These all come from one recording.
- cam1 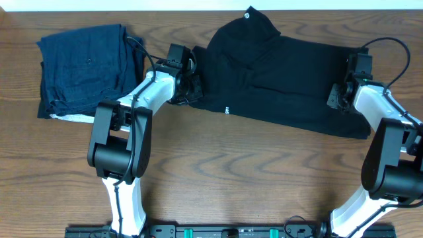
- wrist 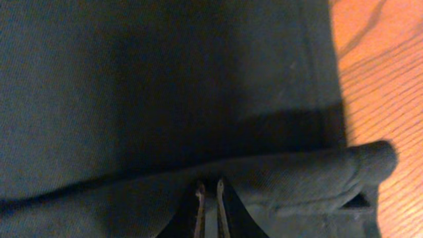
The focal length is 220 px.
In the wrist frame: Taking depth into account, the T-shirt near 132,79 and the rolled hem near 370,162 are 12.6 centimetres apart.
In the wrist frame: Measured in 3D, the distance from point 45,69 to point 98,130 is 3.7 centimetres.
